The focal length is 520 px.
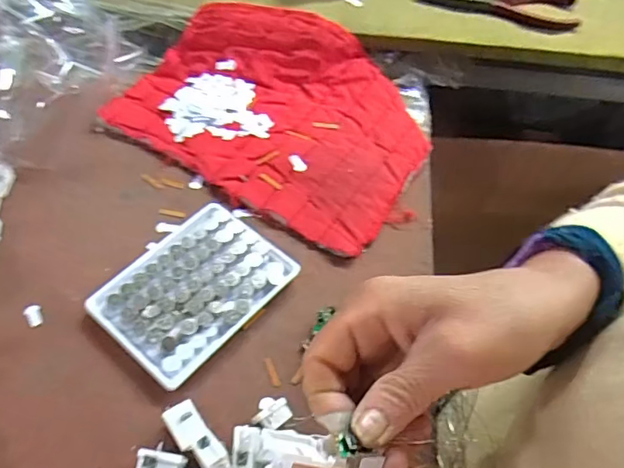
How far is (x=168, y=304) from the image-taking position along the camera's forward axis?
36.0 centimetres

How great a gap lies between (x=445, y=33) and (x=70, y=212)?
38.9 cm

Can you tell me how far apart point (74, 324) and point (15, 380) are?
54mm

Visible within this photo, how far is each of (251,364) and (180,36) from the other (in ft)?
1.120

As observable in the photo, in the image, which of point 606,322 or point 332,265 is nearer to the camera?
point 606,322

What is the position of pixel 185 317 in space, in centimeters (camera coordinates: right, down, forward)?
(-8.9, 5.9, 35.6)

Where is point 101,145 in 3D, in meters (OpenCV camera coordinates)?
(-0.190, -0.080, 0.463)

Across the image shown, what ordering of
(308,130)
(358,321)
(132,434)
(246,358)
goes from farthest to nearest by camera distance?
1. (308,130)
2. (246,358)
3. (132,434)
4. (358,321)

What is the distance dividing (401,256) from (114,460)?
257 mm

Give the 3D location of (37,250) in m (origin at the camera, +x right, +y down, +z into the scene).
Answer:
(-0.216, 0.013, 0.390)

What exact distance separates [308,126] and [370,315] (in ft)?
0.961

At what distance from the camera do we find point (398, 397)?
0.224 metres

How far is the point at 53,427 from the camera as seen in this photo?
12.30 inches

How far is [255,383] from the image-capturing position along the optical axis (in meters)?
0.344

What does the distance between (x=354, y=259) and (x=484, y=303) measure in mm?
184

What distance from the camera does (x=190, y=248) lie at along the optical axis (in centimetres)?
39.1

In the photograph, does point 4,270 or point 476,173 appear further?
point 476,173

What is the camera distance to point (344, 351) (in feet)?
0.780

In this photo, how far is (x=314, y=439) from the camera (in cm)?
22.0

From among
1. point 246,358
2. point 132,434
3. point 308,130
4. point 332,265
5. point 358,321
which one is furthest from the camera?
point 308,130

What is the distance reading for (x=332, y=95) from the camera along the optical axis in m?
0.521

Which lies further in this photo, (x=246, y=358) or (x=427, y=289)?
(x=246, y=358)

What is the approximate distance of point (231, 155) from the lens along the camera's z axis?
0.463 meters
